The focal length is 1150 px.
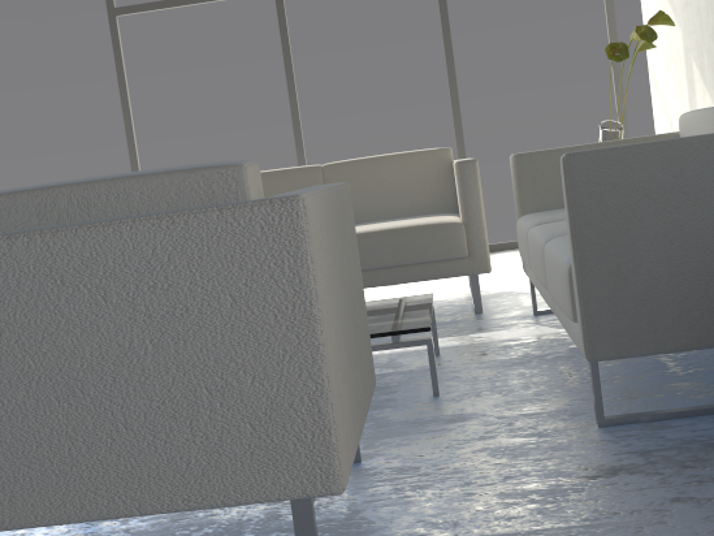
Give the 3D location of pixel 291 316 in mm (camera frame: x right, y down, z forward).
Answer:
(-93, 70, 1644)

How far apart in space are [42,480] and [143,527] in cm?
52

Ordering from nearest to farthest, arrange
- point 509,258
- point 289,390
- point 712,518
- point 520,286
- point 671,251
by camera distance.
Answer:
point 289,390
point 712,518
point 671,251
point 520,286
point 509,258

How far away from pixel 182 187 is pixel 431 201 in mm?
3352

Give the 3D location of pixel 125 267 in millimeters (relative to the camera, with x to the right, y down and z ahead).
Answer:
(-333, -1, 1655)

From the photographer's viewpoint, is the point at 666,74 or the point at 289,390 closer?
the point at 289,390

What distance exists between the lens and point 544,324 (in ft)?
13.0

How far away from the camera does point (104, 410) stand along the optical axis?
168 centimetres

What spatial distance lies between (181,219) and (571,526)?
81 centimetres

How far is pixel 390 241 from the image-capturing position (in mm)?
4419

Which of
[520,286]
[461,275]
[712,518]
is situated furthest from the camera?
[520,286]

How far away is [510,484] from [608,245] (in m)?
0.56

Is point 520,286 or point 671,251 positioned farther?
point 520,286

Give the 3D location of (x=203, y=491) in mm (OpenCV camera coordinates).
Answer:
(-224, 326, 1679)

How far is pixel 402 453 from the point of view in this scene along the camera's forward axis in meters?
2.48

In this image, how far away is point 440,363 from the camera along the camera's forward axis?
3.49 meters

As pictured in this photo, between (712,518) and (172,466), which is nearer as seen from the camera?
(172,466)

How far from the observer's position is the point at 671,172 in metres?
2.36

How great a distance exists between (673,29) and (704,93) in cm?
56

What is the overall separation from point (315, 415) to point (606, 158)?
101 centimetres

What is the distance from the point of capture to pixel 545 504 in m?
2.00

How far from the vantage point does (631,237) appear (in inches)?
93.7

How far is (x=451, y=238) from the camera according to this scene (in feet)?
14.5
